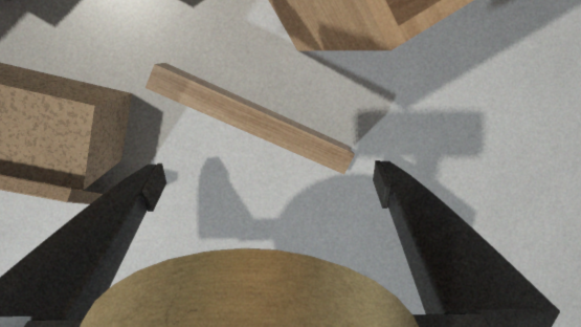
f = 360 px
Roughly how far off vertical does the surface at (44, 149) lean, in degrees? 90°
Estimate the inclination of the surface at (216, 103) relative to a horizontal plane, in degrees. 0°
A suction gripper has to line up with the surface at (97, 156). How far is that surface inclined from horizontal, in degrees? 90°
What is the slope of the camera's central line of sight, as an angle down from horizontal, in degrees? 72°
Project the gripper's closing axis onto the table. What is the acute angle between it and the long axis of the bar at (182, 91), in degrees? 26°
